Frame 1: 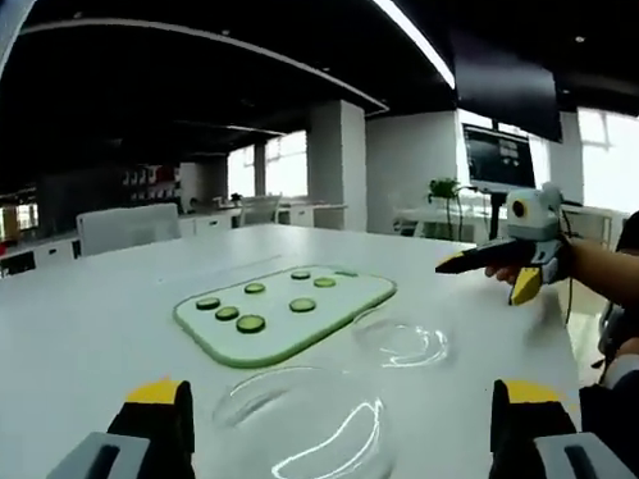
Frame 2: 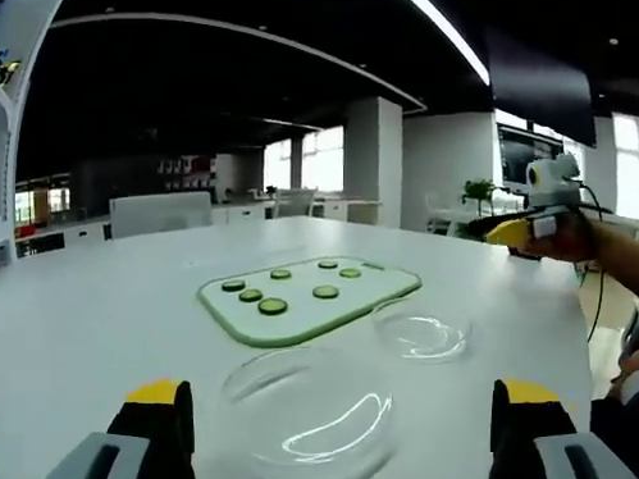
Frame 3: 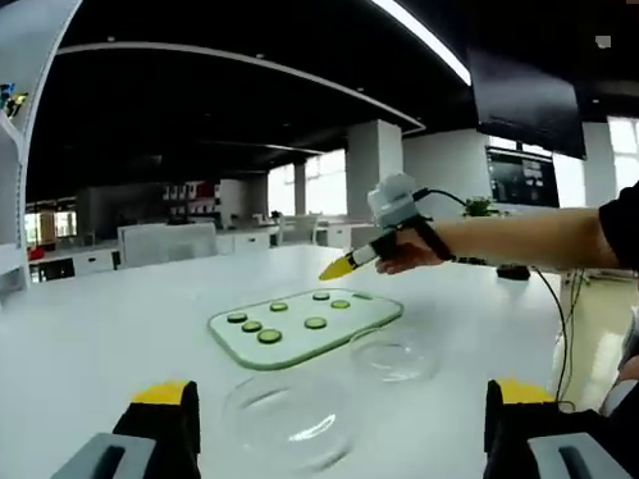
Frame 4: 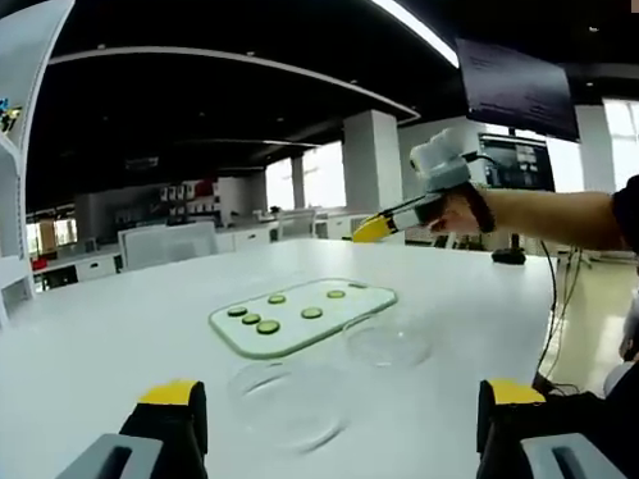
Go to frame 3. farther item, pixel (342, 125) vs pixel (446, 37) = pixel (342, 125)
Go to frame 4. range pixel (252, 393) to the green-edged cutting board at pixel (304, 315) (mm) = 174
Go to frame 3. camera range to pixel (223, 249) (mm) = 2499
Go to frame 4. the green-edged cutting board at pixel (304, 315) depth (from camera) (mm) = 387
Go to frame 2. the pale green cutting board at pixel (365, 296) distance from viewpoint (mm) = 323
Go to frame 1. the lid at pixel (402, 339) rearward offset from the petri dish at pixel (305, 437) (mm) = 113
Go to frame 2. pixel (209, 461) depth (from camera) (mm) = 99
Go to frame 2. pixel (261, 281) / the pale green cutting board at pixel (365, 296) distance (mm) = 152
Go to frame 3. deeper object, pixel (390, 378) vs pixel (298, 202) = pixel (298, 202)
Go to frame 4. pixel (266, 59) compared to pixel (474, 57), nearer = pixel (474, 57)
